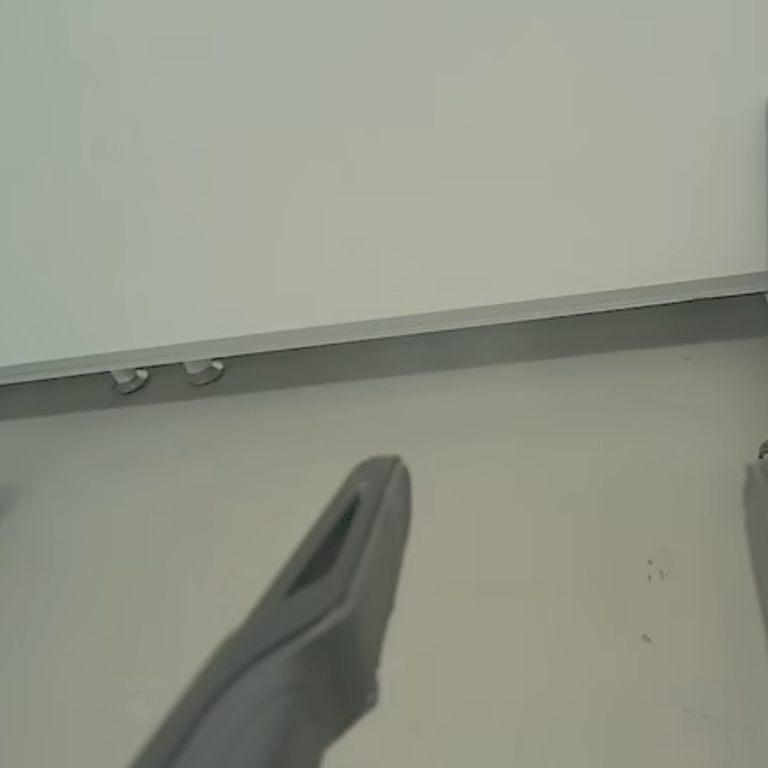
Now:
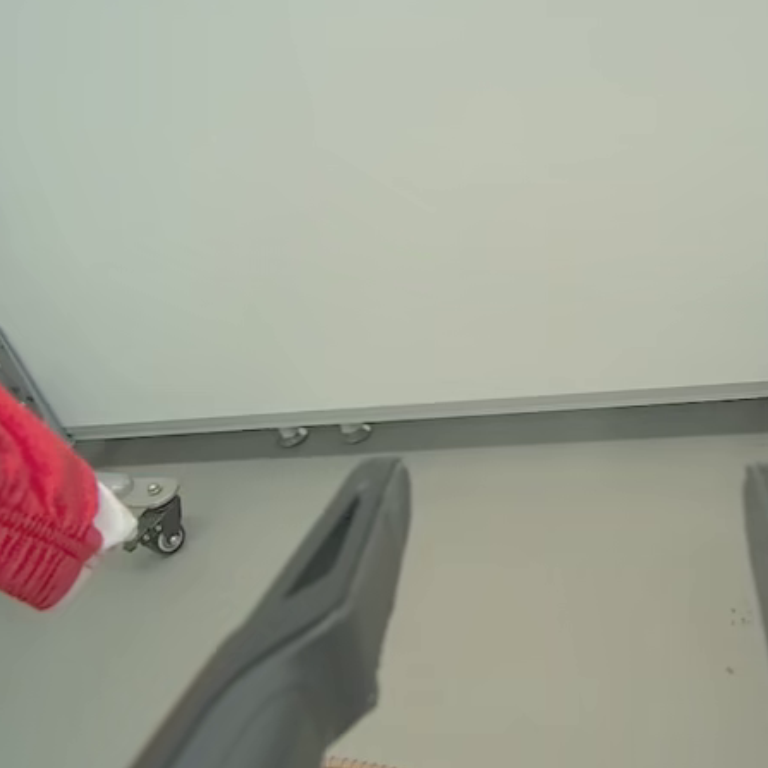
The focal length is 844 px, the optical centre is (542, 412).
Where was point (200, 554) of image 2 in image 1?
[14, 531]
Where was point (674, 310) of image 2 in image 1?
[565, 199]
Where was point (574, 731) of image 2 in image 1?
[458, 726]
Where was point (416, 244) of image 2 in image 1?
[237, 131]
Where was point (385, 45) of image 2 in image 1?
out of view
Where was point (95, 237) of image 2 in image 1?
out of view
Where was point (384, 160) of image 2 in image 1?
[177, 19]
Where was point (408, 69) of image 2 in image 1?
out of view
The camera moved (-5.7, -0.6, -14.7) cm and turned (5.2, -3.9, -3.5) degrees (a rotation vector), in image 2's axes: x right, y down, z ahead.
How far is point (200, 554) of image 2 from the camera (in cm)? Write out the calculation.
In image 1: (14, 531)
Lens distortion: small
Without the rotation = (14, 531) rotated by (-5.2, 3.9, 3.5) degrees = (75, 574)
Parallax in x = 75 - 200 = -125 px
Pixels from centre = 75 - 542 = -467 px
Depth = (focal length * move right - pixels from centre * move ahead) / parallax = (844 * (-5.7) - (-467) * (-14.7)) / (-125) = (-4810.8 - 6864.9) / (-125) = -11675.7 / (-125) = 93.4 cm
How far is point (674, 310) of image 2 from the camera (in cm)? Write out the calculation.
In image 1: (565, 199)
Lens distortion: small
Without the rotation = (565, 199) rotated by (-5.2, 3.9, 3.5) degrees = (632, 282)
Parallax in x = 632 - 674 = -42 px
Pixels from centre = 632 - 542 = 90 px
Depth = (focal length * move right - pixels from centre * move ahead) / parallax = (844 * (-5.7) - 90 * (-14.7)) / (-42) = (-4810.8 - (-1323)) / (-42) = -3487.8 / (-42) = 83.0 cm
